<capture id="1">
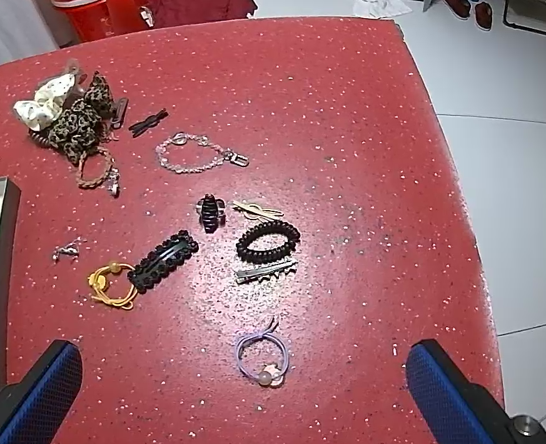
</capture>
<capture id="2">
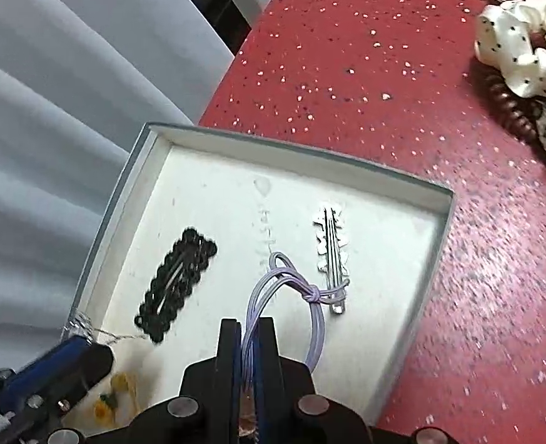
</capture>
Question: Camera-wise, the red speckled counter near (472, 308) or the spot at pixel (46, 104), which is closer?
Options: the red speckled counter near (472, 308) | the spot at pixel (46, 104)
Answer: the red speckled counter near (472, 308)

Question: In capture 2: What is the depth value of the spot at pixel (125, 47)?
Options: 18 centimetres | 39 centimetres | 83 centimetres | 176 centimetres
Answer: 39 centimetres

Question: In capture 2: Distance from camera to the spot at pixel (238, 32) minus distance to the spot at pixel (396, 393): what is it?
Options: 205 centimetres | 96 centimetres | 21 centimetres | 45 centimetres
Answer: 45 centimetres

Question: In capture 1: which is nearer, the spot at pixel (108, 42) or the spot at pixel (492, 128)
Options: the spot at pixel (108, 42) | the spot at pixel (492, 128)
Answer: the spot at pixel (108, 42)

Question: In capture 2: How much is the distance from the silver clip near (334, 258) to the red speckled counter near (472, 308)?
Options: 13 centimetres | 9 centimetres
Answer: 9 centimetres

